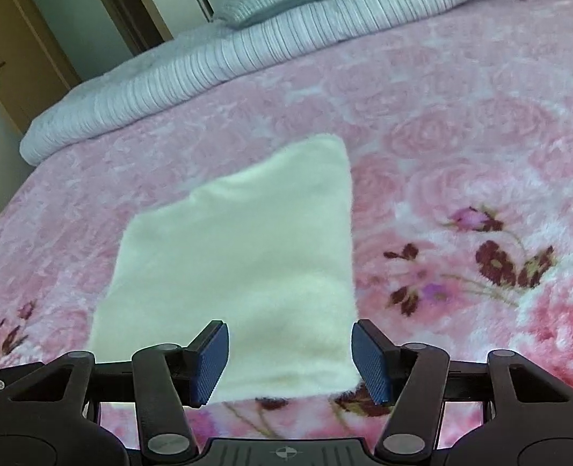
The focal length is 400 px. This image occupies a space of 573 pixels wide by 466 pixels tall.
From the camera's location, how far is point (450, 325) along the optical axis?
24.2 cm

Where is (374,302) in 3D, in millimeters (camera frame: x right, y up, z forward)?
(63, -50, 282)

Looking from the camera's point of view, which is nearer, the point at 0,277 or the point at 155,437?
the point at 155,437

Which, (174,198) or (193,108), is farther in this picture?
(193,108)

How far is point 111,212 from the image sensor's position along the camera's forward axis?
2.102 feet

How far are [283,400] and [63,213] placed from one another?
2.178 feet

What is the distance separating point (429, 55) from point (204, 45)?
51.4cm

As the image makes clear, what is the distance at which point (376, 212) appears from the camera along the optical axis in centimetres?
35.8

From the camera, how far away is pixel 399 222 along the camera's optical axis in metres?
0.336

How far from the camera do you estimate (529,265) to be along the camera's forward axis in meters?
0.248

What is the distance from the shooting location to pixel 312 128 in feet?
1.861

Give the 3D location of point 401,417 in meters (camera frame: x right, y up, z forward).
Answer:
(0.021, -0.033, 0.066)

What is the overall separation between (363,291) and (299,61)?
64.9 centimetres

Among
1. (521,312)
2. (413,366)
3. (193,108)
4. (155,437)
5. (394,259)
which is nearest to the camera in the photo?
(155,437)

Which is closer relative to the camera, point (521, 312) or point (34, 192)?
point (521, 312)

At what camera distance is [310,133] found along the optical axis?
0.561m

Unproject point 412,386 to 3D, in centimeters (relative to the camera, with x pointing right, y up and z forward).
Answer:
(2.6, -3.1, 7.7)

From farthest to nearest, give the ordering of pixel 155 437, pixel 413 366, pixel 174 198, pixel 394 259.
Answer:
pixel 174 198 > pixel 394 259 > pixel 413 366 > pixel 155 437

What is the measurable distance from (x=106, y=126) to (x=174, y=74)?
9.43 inches

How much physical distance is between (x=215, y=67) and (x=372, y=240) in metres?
0.678

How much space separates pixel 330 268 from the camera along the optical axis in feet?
0.984

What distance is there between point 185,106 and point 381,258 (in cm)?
70.1

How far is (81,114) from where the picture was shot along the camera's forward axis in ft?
3.140
